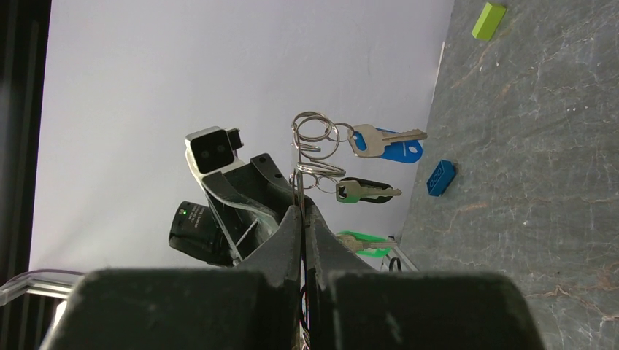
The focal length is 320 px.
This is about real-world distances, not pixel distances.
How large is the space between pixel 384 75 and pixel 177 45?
1.674ft

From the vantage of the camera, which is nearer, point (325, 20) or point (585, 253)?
point (585, 253)

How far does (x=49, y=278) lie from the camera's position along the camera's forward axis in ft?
2.70

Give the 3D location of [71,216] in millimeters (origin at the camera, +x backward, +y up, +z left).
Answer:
(-813, -106, 616)

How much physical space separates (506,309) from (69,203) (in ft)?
3.30

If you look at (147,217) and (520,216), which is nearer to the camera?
(520,216)

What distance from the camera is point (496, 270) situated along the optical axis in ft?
1.31

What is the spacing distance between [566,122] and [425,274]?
403 mm

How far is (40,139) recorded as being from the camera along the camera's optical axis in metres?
0.78

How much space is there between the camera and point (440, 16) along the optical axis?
764 millimetres

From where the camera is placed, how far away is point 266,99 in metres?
0.78

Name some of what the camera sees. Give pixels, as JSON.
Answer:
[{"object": "blue-headed key", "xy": [387, 141]}, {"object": "black-headed key", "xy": [364, 192]}, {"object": "green-headed key", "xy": [361, 243]}]

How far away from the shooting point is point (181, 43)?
2.498 ft

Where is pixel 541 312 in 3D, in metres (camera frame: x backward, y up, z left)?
(-0.318, -0.139, -0.238)

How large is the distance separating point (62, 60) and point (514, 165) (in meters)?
0.97

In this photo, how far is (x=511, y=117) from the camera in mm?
424

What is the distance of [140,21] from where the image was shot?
75.2 cm

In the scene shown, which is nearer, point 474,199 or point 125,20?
point 474,199
